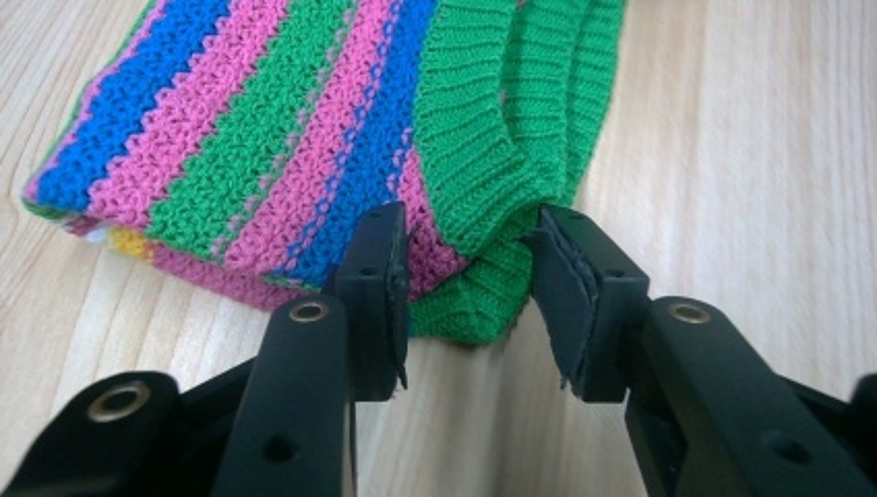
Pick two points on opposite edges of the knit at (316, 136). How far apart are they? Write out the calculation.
True size ≈ 13.3 cm
Endpoints: (80, 100), (581, 177)
Apparent size = √((581 − 80)² + (177 − 100)²) = 507 px
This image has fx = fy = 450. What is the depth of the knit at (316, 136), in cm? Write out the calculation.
Distance from the camera = focal length × true size / apparent size = 450 × 13.3 / 507 = 11.8 cm
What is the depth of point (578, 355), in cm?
8.0
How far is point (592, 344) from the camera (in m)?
0.08
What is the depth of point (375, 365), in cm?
7.9
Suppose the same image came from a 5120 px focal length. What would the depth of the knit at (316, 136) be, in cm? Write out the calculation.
Distance from the camera = focal length × true size / apparent size = 5120 × 13.3 / 507 = 134.3 cm
